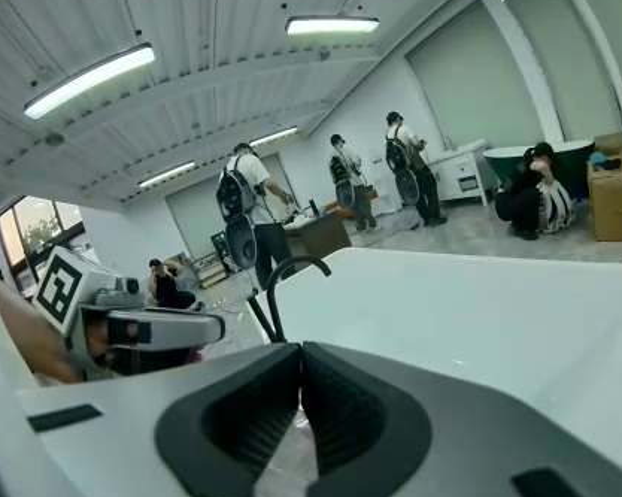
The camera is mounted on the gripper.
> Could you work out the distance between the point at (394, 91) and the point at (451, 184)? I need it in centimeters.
~197.5 centimeters.
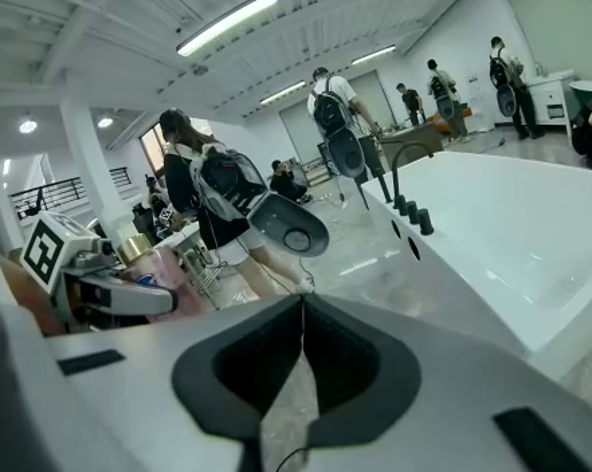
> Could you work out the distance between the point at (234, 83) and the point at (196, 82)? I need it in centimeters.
~101.4 centimeters.
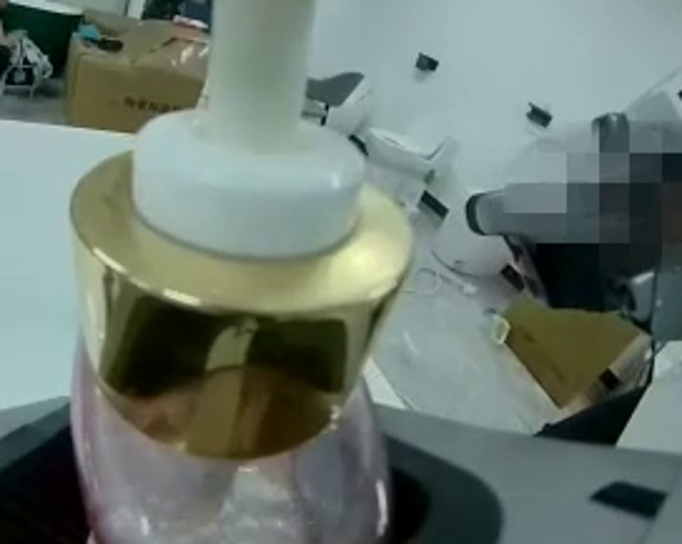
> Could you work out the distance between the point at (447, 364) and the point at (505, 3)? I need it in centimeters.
~274.0 centimeters.
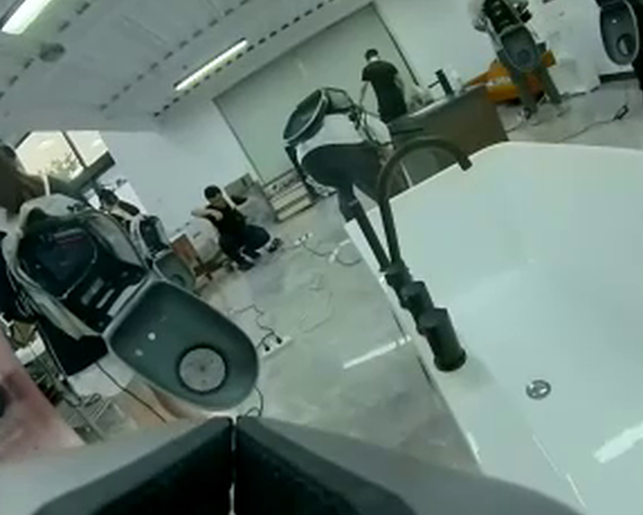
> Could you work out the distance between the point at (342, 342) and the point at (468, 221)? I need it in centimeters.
~84.9 centimeters.
